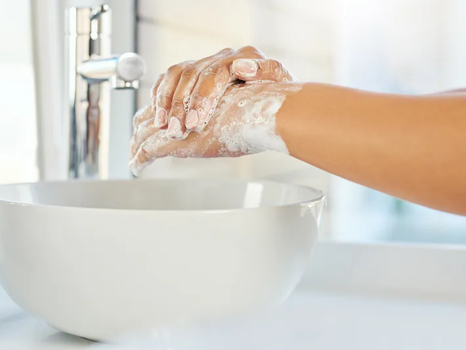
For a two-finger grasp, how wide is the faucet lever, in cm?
about 3.9 cm
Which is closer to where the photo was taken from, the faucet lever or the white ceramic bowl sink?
the white ceramic bowl sink
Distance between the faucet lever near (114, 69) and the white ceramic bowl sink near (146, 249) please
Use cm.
about 38.7 cm
